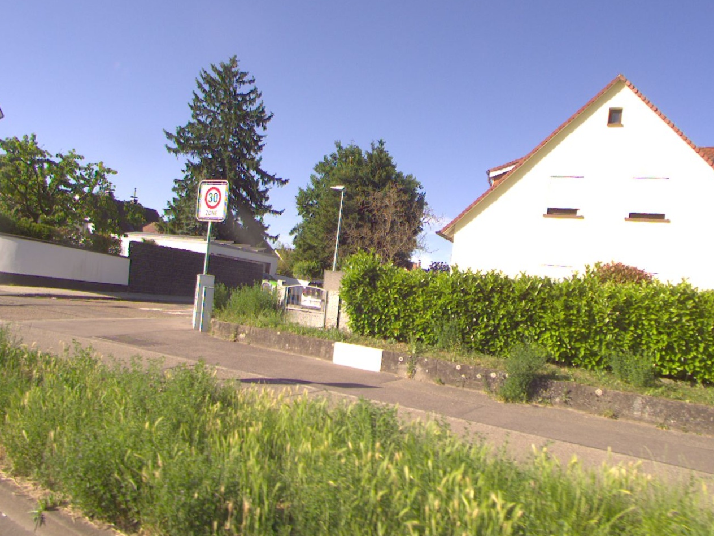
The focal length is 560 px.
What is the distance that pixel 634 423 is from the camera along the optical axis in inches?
283

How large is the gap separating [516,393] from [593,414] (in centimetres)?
109

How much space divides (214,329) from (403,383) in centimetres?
466

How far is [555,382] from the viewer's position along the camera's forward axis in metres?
7.83

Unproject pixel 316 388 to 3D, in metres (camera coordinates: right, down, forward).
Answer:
(-0.54, 1.56, 7.42)

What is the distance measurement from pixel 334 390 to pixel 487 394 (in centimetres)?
245

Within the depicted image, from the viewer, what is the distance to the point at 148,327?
1208cm

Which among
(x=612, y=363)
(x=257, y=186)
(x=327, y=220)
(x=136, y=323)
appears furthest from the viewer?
(x=257, y=186)

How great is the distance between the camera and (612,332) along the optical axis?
8.33 metres

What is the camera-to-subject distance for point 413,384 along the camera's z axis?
843 cm

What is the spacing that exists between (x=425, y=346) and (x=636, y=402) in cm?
353

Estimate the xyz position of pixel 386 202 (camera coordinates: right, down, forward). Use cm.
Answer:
(227, -482, 4311)

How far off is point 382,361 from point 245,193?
51902 mm

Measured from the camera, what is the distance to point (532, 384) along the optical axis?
792 cm

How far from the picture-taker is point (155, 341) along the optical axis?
10.2 meters

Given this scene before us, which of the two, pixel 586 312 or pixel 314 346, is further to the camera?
pixel 314 346

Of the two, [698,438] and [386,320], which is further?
[386,320]

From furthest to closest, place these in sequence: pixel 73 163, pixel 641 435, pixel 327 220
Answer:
pixel 327 220 → pixel 73 163 → pixel 641 435

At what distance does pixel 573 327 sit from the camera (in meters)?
8.58

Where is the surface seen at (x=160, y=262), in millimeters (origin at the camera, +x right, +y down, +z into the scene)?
(-7903, -187, 22873)

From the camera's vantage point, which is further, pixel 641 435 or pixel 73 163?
pixel 73 163

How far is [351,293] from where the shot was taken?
34.1 ft

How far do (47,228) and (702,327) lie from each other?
2019 cm
